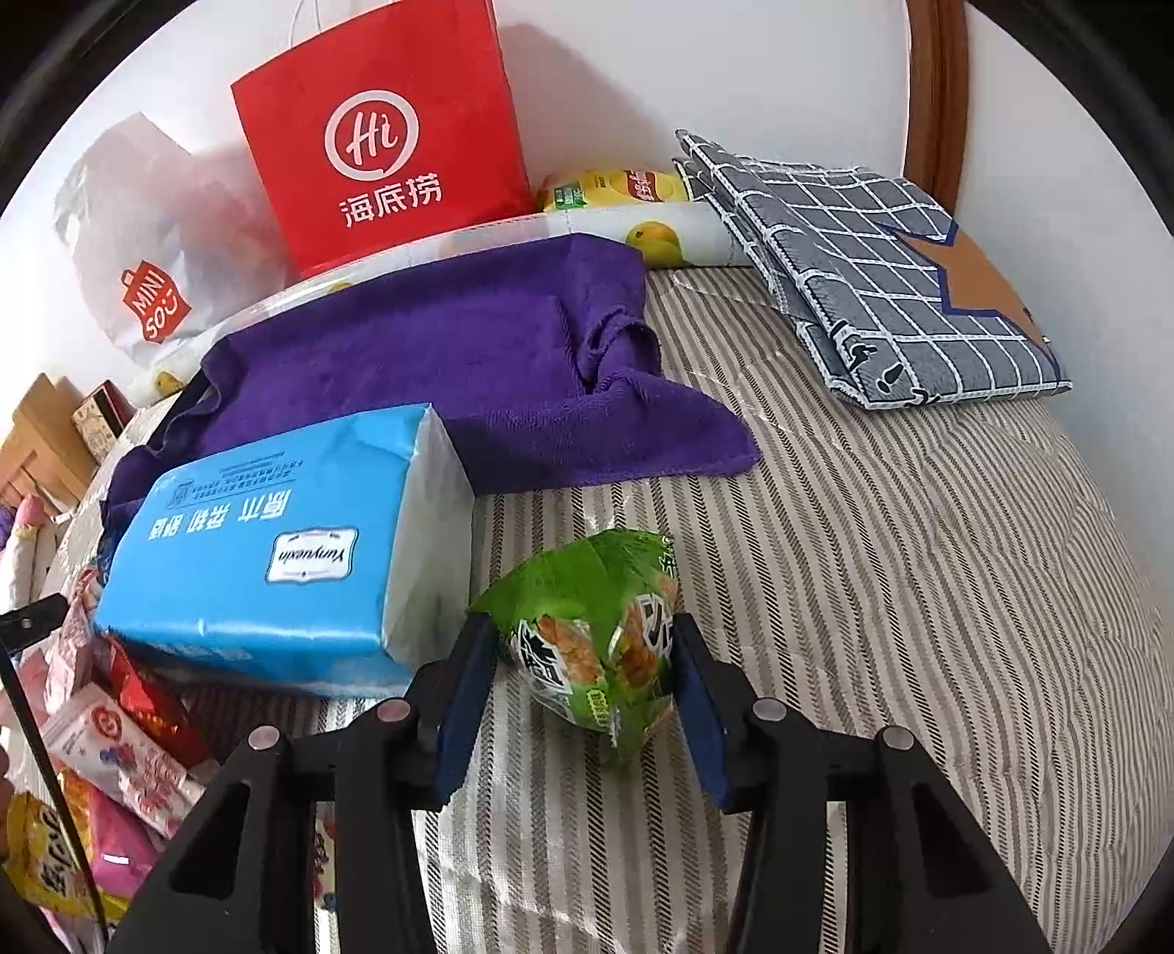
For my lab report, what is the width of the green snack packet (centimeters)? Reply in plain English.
I'd estimate 4.5 cm.

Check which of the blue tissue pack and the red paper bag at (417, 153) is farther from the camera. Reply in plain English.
The more distant is the red paper bag.

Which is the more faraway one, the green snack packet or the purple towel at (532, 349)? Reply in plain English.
The purple towel lies farther out.

